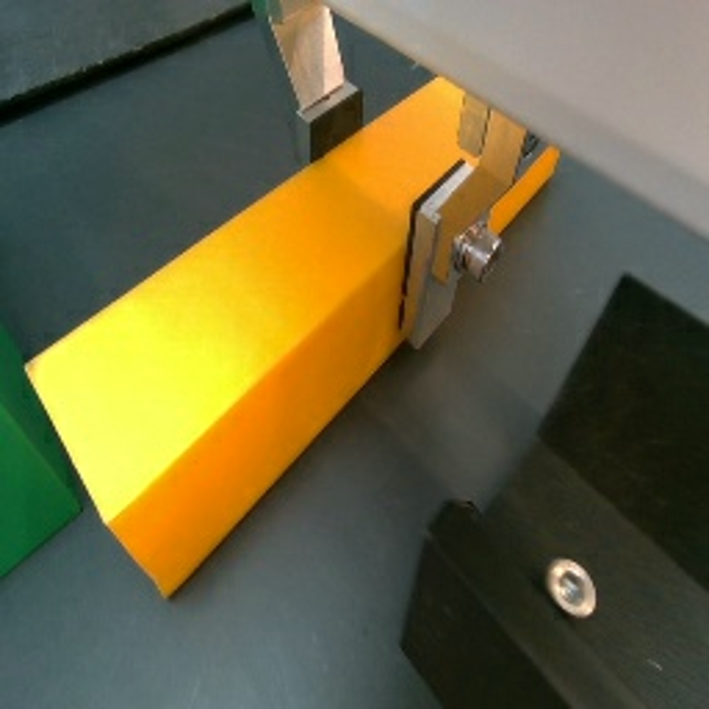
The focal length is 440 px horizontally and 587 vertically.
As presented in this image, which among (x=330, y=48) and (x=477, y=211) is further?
(x=330, y=48)

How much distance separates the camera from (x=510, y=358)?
146mm

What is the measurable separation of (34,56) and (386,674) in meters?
0.284

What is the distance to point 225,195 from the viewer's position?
0.194 m

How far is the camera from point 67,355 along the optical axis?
0.092 meters

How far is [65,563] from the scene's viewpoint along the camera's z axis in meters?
0.112

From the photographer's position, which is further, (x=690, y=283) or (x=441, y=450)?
(x=690, y=283)

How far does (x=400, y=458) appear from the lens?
5.02 inches

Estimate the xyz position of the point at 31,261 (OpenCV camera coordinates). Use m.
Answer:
(-0.126, -0.029, 0.172)

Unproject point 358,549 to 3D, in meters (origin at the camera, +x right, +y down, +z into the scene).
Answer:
(0.003, 0.038, 0.114)

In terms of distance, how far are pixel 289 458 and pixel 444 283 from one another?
57 millimetres

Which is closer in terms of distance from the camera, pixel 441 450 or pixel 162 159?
pixel 441 450

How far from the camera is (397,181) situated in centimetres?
12.8

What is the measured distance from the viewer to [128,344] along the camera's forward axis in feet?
0.309

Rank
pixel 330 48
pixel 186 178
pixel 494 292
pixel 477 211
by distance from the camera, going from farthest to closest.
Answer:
pixel 186 178 → pixel 494 292 → pixel 330 48 → pixel 477 211

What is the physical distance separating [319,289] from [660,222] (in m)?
0.163

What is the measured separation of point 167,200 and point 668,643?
20.5 cm

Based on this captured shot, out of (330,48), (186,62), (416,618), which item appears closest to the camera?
(416,618)

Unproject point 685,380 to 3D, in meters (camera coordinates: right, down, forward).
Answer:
(0.081, 0.004, 0.103)

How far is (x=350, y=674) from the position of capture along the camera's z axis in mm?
99

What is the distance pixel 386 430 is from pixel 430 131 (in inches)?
2.94

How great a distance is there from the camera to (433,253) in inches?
4.33

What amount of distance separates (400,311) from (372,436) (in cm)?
3.0
